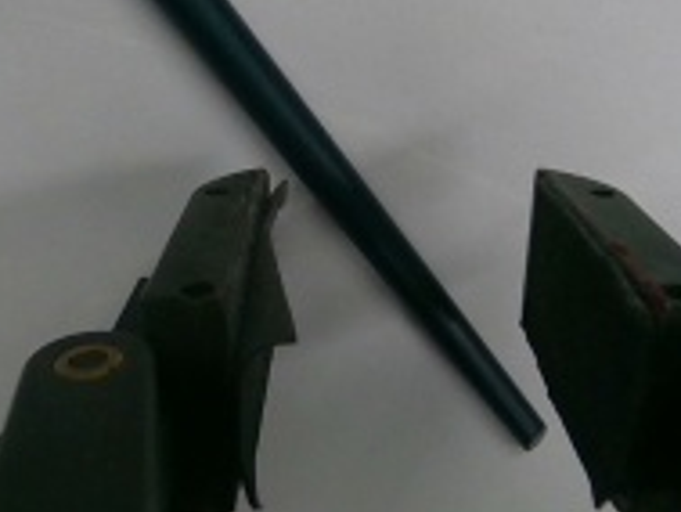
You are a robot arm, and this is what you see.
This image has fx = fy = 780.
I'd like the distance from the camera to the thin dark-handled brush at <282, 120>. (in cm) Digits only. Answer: 10.9
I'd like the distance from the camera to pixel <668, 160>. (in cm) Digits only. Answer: 12.7
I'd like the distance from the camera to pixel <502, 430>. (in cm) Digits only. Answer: 12.6
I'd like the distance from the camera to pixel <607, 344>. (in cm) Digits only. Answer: 7.9
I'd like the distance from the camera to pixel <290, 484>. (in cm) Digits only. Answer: 11.7
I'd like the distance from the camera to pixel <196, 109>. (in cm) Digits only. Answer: 10.7
